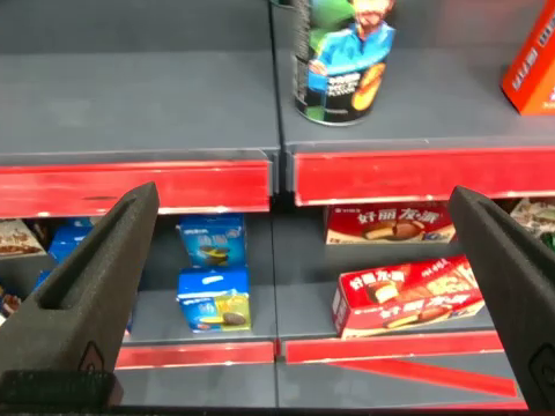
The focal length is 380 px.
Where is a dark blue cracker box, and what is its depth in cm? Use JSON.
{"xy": [213, 289], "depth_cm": 53.7}
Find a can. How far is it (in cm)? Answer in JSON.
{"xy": [343, 41], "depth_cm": 25.7}
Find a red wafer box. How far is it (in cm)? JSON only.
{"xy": [402, 296], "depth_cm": 56.2}
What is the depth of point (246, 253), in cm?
72.2
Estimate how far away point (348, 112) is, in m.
0.302
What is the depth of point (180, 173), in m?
0.284
